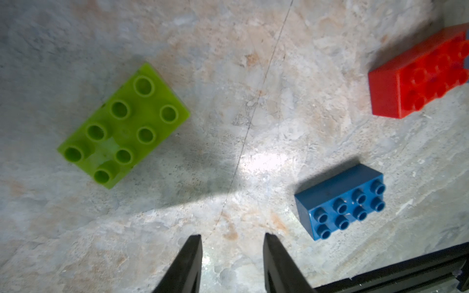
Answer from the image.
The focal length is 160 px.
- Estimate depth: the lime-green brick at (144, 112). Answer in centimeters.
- Roughly 8.5 centimeters
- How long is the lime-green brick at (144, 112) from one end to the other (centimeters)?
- Roughly 6.2 centimeters
